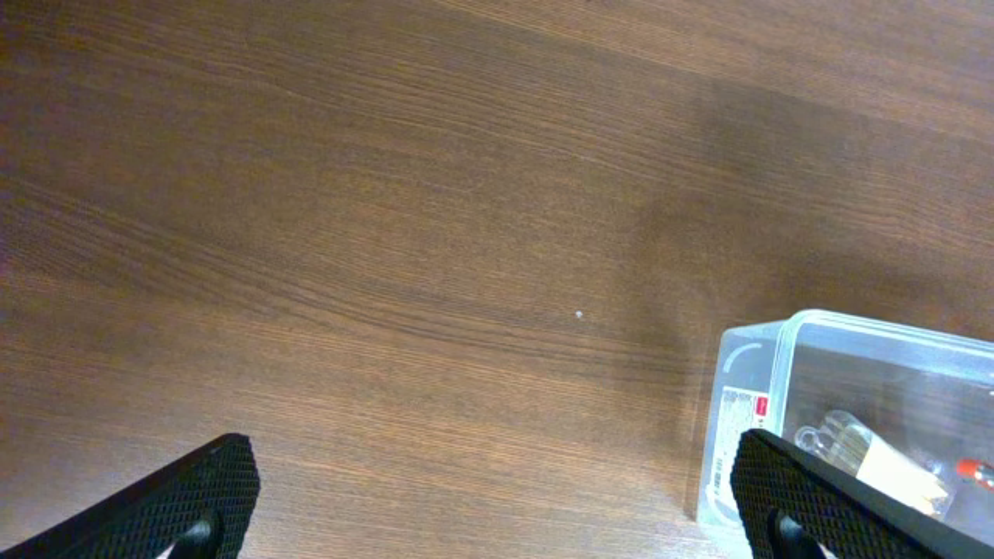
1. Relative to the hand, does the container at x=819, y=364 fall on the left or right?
Right.
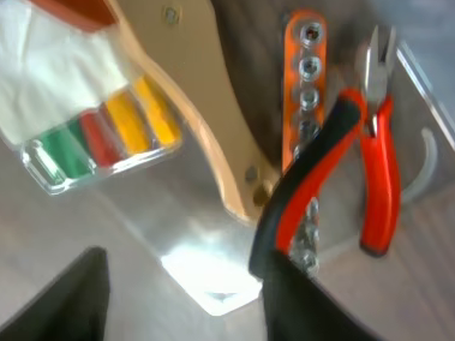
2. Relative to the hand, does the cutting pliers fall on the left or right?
Right.
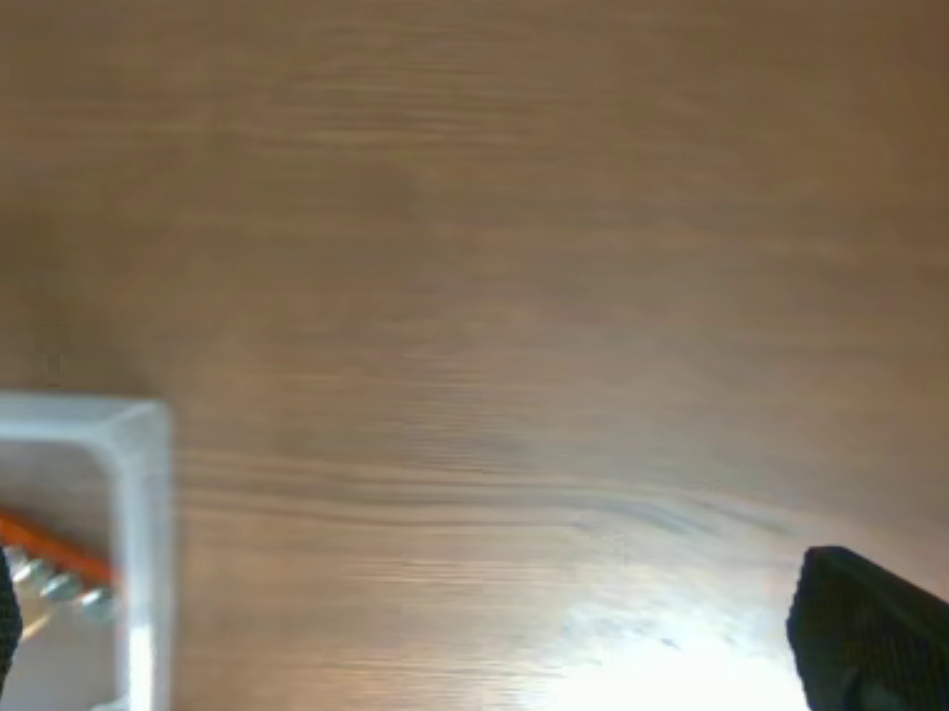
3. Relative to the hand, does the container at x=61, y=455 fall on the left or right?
Left.
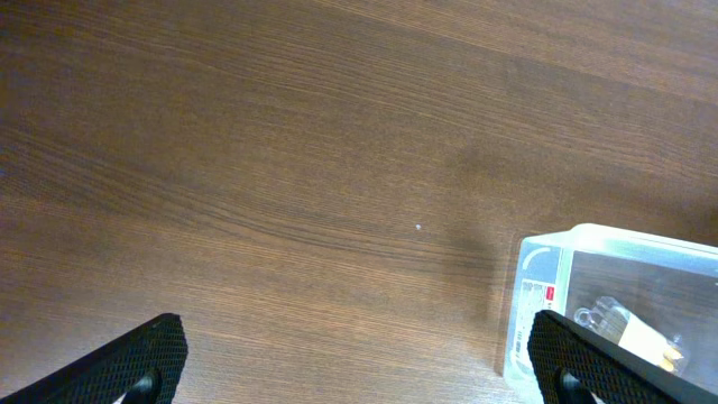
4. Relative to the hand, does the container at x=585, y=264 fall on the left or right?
Right.
